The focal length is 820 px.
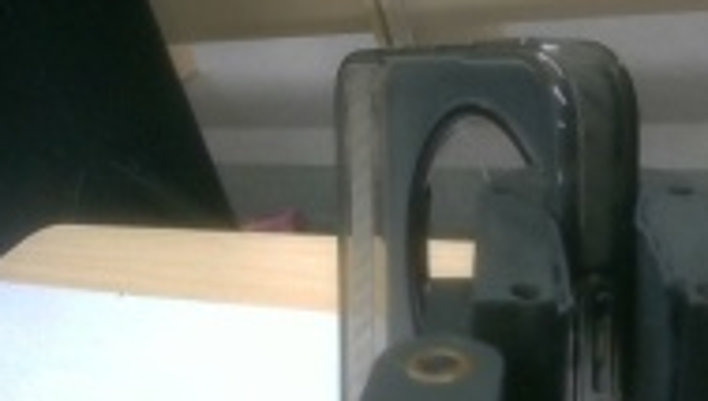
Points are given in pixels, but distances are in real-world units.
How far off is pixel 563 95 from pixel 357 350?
0.067 metres

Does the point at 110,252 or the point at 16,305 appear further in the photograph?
the point at 110,252

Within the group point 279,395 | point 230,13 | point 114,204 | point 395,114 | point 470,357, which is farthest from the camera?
point 230,13

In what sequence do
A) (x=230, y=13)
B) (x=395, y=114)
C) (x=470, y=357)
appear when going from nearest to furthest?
(x=470, y=357)
(x=395, y=114)
(x=230, y=13)

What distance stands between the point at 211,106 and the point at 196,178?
3.505ft

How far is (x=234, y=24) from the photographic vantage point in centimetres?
206.6

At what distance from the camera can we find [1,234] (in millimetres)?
1611

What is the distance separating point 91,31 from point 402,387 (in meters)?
1.536

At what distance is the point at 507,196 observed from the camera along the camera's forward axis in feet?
0.329

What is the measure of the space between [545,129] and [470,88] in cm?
1.8

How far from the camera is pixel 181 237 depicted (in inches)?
26.00

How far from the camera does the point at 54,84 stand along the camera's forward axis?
1592mm

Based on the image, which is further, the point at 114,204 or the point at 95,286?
the point at 114,204

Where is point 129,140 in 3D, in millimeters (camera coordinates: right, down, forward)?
(-405, -113, 1615)

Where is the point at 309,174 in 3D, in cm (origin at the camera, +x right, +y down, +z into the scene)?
(-10.1, -6.7, 209.3)

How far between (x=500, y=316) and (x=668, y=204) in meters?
0.032

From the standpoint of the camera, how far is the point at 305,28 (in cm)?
196.8

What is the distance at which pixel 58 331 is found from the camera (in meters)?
0.566

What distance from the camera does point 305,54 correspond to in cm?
282.8

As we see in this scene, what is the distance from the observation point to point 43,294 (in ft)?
2.009

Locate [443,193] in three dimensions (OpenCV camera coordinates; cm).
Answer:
(1.5, -0.1, 13.2)

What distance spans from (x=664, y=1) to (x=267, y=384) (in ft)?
4.505

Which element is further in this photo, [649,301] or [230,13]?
[230,13]
